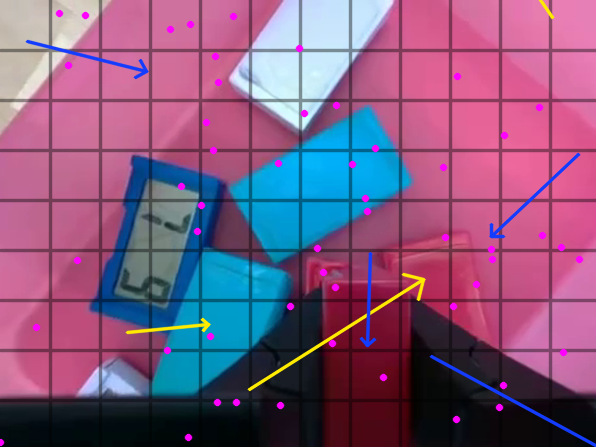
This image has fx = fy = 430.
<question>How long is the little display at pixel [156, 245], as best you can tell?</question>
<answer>62 millimetres</answer>
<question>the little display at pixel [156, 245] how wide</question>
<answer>32 millimetres</answer>
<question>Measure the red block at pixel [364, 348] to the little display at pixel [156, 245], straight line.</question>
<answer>110 millimetres</answer>
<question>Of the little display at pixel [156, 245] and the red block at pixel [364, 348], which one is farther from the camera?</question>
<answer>the little display</answer>
